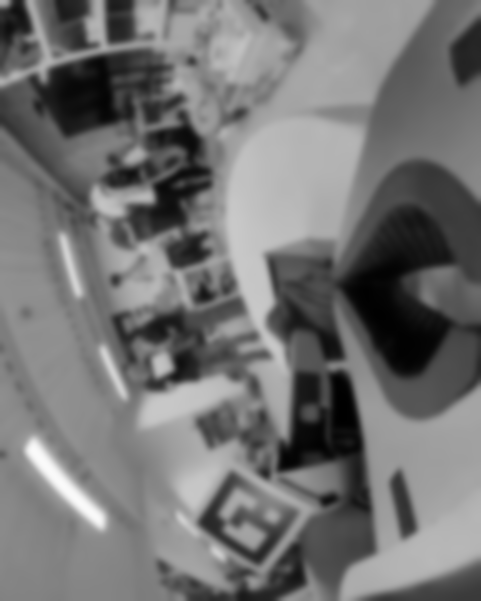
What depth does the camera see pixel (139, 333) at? It's about 7.4 feet away.
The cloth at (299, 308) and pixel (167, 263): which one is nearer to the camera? That's the cloth at (299, 308).
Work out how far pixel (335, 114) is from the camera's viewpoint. Its depth is about 0.7 feet.
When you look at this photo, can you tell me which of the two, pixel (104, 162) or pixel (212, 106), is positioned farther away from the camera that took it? Pixel (104, 162), it's more distant.
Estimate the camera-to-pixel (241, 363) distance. I'd say 8.7 feet.
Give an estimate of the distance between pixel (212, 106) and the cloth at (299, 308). Around 5.5 feet.
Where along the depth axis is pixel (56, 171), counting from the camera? 9.4 feet or so.
